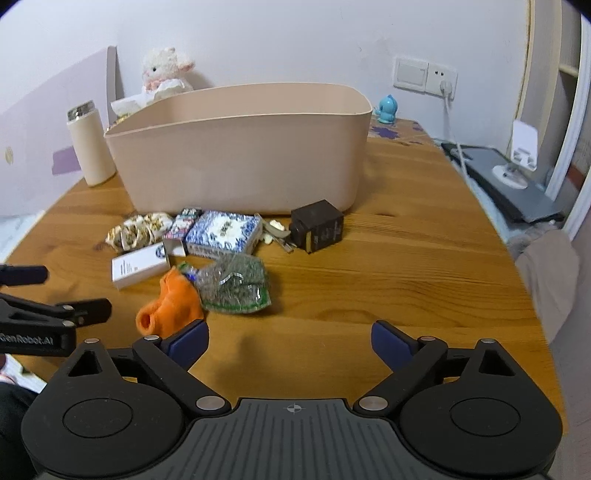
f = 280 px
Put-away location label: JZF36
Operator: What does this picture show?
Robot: A robot gripper's view of a wooden table with a large beige bin and a cluster of small boxes, packets and cloth-like items in front of it.
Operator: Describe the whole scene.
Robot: A wooden table against a pale wall holds a large beige bin with a group of small items in front of it, including little boxes, a dark cube, an orange cloth-like item and a clear packet with something green inside. A pale bottle with a metallic lid, a white plush toy and a small blue figurine sit around the bin. Black gripper parts show at the bottom and left, and a white switch and socket are on the wall behind.
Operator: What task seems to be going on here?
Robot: Probably tidying small items into a bin
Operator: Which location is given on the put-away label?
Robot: JZF36
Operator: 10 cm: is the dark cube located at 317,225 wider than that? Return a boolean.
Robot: false
